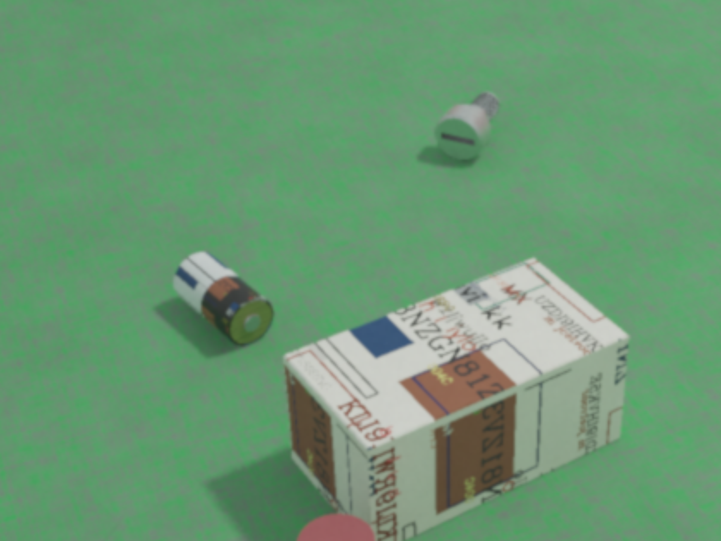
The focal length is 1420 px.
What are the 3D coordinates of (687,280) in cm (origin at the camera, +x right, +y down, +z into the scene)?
(16.9, 0.5, 72.4)

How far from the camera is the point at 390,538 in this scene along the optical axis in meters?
0.579

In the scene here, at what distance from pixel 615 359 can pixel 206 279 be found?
0.211 meters

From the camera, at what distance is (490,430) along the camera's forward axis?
57.7 centimetres

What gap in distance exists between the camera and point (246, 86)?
91.0cm

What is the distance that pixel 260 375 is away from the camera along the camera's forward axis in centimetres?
67.6

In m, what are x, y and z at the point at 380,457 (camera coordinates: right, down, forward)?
(0.008, 0.072, 0.551)

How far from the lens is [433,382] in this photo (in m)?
0.575

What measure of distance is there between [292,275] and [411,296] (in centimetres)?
6.4

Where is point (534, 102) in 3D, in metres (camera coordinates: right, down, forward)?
(0.108, -0.105, 0.883)

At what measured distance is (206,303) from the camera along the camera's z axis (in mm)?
693

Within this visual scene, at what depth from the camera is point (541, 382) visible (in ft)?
1.901

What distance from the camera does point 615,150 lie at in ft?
2.731

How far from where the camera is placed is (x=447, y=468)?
0.575m
